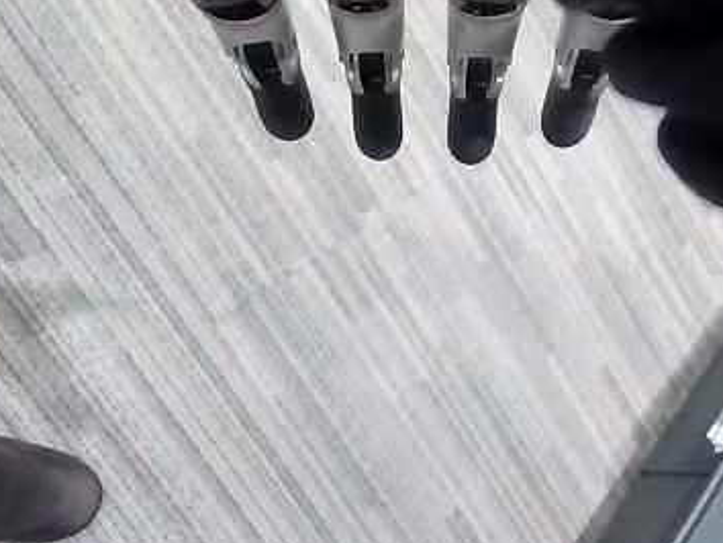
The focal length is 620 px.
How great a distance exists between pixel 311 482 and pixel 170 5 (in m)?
0.463

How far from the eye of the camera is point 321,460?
1.887 ft

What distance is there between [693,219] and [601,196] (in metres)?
0.213

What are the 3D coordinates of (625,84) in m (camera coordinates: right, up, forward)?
(0.030, 0.021, 0.068)

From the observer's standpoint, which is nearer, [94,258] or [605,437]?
[94,258]

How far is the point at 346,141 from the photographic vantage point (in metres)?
0.675

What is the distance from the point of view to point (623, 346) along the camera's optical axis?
0.780 m

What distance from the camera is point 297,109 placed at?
0.169 metres

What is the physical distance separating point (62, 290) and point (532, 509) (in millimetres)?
497

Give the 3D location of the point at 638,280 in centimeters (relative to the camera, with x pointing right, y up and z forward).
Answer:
(38.5, -1.2, 82.4)

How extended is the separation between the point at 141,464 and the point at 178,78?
13.58 inches

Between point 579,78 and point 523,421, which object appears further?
point 523,421

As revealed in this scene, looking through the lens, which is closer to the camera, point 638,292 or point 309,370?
point 309,370

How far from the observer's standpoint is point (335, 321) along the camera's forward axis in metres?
0.618

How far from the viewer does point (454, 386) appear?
65.2cm

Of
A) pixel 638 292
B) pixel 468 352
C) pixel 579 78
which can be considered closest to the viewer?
pixel 579 78

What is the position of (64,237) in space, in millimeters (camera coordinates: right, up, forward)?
(-234, 26, 542)

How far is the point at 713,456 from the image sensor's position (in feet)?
2.031

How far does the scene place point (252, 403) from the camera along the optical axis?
56.4 centimetres

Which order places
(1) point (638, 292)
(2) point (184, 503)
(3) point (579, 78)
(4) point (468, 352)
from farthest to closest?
(1) point (638, 292), (4) point (468, 352), (2) point (184, 503), (3) point (579, 78)

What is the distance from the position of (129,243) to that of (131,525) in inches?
8.91

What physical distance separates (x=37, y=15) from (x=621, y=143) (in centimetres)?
72.4

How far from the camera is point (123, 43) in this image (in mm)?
603
